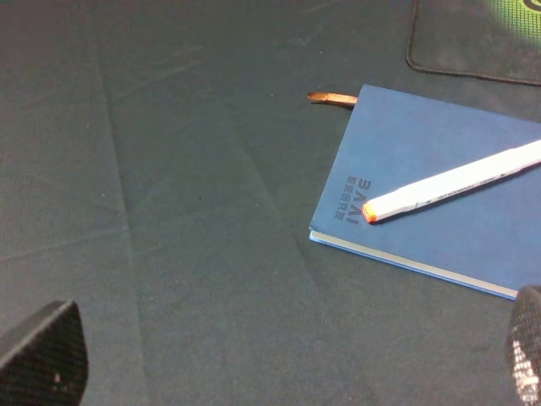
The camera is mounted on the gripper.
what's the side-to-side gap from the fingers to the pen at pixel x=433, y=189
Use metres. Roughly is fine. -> 0.12 metres right.
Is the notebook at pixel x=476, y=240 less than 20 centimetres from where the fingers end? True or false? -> False.
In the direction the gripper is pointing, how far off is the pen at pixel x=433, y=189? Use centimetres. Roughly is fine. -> ~25 centimetres.
